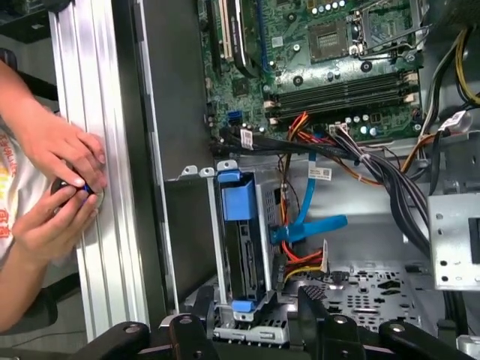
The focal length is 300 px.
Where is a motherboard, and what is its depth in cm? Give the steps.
Location: (340, 60)
Edge pixels: (205, 71), (417, 71)
Size in pixels = 417 − 205 = 212 px
Actual size ≈ 24.5 cm
Depth = focal length × actual size / size in pixels = 300 × 24.5 / 212 = 34.7 cm
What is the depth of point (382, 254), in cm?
34.6
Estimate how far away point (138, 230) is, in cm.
25.2
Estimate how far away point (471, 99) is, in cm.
26.9
